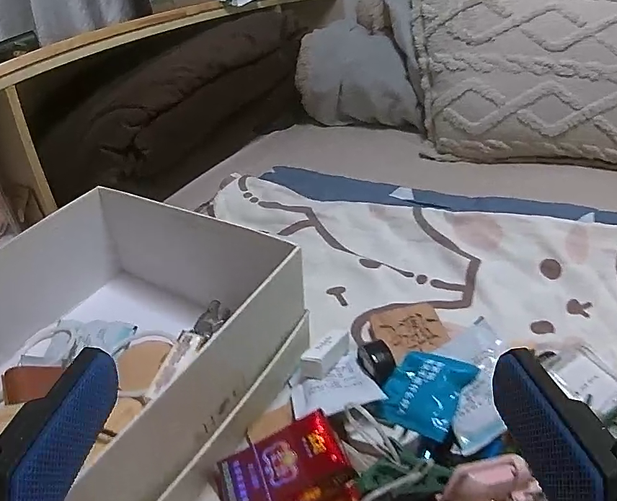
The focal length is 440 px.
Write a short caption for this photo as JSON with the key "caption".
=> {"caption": "A gripper faces an open white box and a pile of small packets and cables on a patterned blanket"}
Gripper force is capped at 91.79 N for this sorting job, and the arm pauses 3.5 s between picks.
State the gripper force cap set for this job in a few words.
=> 91.79 N
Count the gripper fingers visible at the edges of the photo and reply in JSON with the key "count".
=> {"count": 2}
what is distance of the blue pouch at pixel 423,388 to the camera
A rough figure will do. Spell it out.
=> thirty centimetres
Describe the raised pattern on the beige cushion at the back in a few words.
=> zigzag, diamond-like tufted lines
